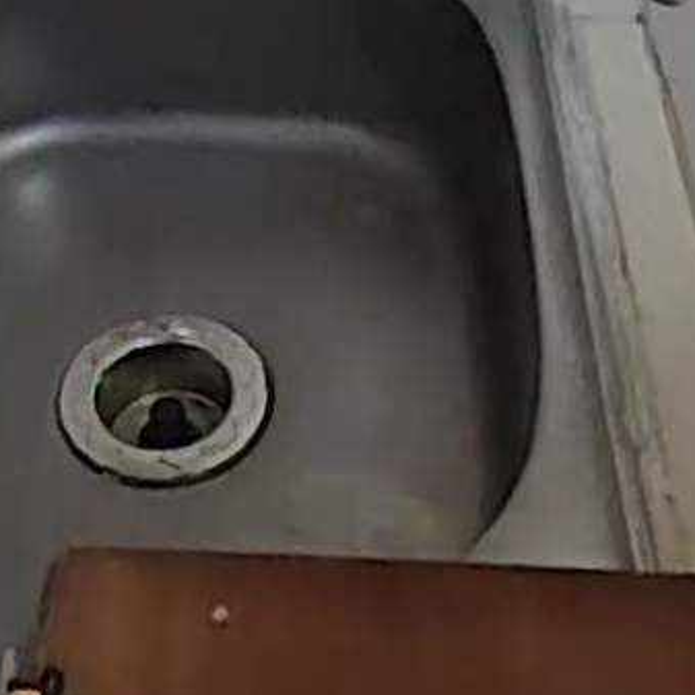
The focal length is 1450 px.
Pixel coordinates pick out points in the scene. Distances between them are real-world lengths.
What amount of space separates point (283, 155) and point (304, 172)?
18 mm

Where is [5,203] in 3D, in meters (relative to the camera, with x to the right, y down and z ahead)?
(-0.212, -0.089, 0.884)

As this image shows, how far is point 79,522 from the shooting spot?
27.97 inches

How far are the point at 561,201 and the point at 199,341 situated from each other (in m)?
0.247

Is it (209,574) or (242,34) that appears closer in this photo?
(209,574)

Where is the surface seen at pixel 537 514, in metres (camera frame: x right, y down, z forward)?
(0.067, 0.059, 0.540)

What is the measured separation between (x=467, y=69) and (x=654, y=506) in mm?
334

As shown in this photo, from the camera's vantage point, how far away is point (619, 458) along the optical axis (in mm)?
554

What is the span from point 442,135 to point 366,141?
0.049 meters

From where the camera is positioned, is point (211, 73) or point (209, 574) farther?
point (211, 73)

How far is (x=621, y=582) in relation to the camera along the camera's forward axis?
49.7 cm

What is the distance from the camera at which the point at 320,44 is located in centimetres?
81.2

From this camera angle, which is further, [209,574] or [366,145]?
[366,145]

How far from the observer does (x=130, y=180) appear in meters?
0.889

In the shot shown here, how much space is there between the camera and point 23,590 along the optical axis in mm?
696

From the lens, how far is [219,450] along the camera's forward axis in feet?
2.425

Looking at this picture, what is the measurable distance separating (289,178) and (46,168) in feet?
0.496

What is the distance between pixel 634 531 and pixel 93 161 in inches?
18.05

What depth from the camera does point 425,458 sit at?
0.723 m

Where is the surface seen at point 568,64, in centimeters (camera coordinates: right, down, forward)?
(10.9, -14.0, 71.9)

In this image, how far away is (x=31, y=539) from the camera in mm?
702
